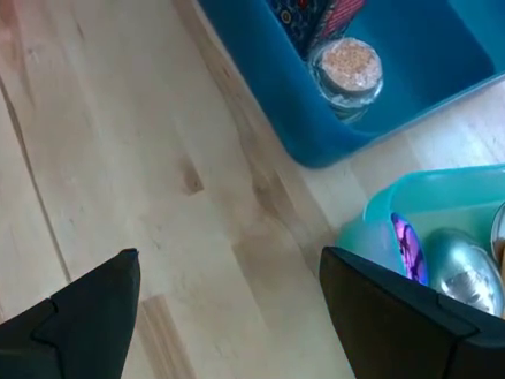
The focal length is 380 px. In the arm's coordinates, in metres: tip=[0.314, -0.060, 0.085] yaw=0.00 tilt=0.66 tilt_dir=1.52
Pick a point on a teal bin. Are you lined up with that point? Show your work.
Teal bin: pixel (444, 197)
Going straight down, the gripper lands at: (216, 293)
Error right in the picture ≈ 0.127 m
Error up in the picture ≈ 0.052 m
Picture right, in the arm's axes = (cos(yaw), sin(yaw)) = (cos(0.00), sin(0.00)) = (1.000, 0.000)
Picture up, in the arm's axes = (-sin(yaw), cos(yaw)) = (0.000, 1.000)
Move = error right × picture right + error up × picture up = 0.127 × (1.000, 0.000) + 0.052 × (0.000, 1.000) = (0.127, 0.052) m
Goal = tip + move = (0.314, -0.060) + (0.127, 0.052) = (0.441, -0.008) m
Length of the move = √(0.127² + 0.052²) = 0.137 m
Lined up (within 0.02 m)? 0.137 ≥ 0.02, so no
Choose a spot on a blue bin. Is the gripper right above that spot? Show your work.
Blue bin: pixel (452, 44)
Going straight down, the gripper lands at: (216, 293)
Error right in the picture ≈ 0.167 m
Error up in the picture ≈ 0.170 m
Picture right, in the arm's axes = (cos(yaw), sin(yaw)) = (cos(0.00), sin(0.00)) = (1.000, 0.000)
Picture up, in the arm's axes = (-sin(yaw), cos(yaw)) = (0.000, 1.000)
Move = error right × picture right + error up × picture up = 0.167 × (1.000, 0.000) + 0.170 × (0.000, 1.000) = (0.167, 0.170) m
Goal = tip + move = (0.314, -0.060) + (0.167, 0.170) = (0.481, 0.110) m
Length of the move = √(0.167² + 0.170²) = 0.238 m
Lined up (within 0.02 m)? 0.238 ≥ 0.02, so no
